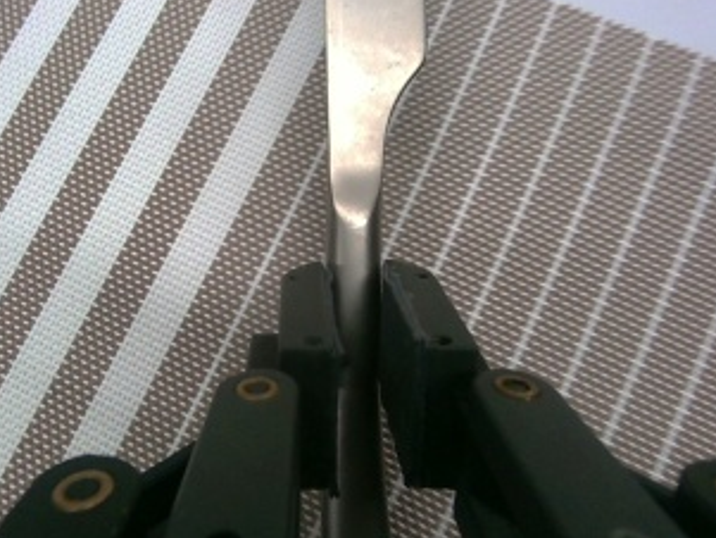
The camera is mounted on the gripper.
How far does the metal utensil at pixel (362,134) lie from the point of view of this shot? About 9.8 cm
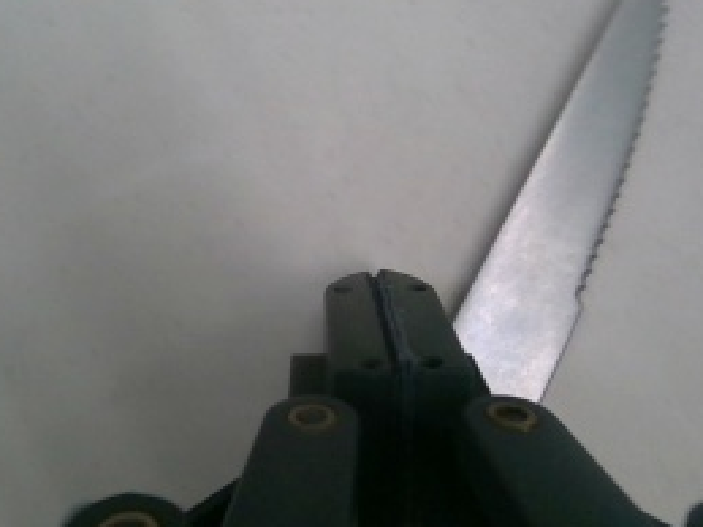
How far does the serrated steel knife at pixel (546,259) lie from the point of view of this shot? About 11.5 cm
